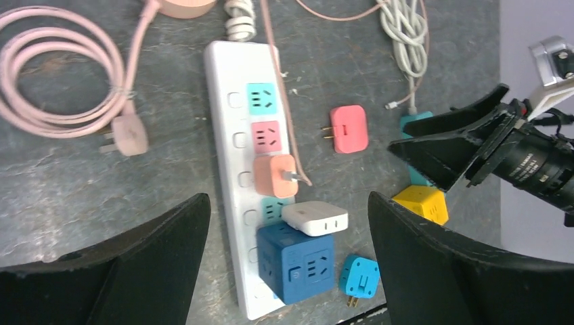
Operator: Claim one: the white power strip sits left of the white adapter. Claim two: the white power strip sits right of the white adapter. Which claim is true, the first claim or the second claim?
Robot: The first claim
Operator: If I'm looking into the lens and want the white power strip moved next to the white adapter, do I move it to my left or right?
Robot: Left
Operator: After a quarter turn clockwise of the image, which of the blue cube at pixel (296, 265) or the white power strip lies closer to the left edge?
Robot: The blue cube
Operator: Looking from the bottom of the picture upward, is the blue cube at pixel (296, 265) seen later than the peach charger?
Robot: No
